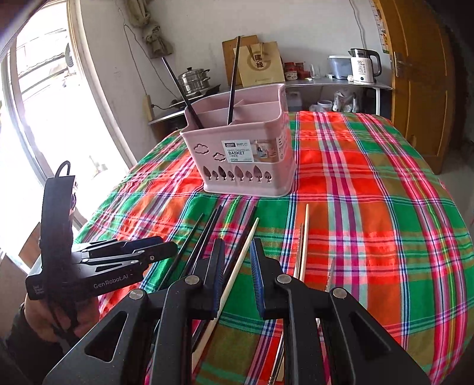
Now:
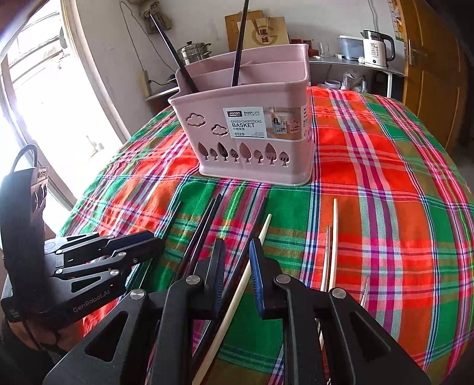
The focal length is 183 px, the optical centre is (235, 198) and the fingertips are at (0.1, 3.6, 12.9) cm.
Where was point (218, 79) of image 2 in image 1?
[217, 116]
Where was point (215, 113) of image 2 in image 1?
[216, 144]
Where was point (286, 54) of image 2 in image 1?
[268, 95]
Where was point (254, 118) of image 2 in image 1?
[244, 147]
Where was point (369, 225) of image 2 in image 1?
[335, 222]
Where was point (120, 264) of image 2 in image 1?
[139, 257]
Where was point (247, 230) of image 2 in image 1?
[240, 230]
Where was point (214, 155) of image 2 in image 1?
[215, 175]
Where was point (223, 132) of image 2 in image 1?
[222, 158]
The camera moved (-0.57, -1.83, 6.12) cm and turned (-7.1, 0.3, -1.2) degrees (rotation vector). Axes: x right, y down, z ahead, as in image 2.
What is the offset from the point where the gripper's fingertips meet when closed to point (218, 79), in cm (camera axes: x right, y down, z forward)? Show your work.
Same point in image 1: (217, 116)
Lens distortion: too large to triangulate
Depth ≈ 17.4 cm
Right of the camera ≈ -2.0 cm
Down from the camera ≈ -13.5 cm
From the fingertips = (right, down, depth) - fingertips = (-2.0, -13.5, 17.4) - (0.1, 3.6, 12.9) = (-2.1, -17.1, 4.5) cm
Between the fingers? no
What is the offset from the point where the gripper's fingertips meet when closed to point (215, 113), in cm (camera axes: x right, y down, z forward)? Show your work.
Same point in image 1: (216, 144)
Lens distortion: small
Corrected for the turn = (216, 144) rotated by (7.1, -0.3, 1.2) degrees = (216, 118)
Shift in y = 118 - 113 = 5 px, too small to triangulate
Depth ≈ 16.2 cm
Right of the camera ≈ -1.9 cm
Down from the camera ≈ -8.2 cm
From the fingertips = (right, down, depth) - fingertips = (-1.9, -8.2, 16.2) - (0.1, 3.6, 12.9) = (-2.0, -11.8, 3.3) cm
Between the fingers? no
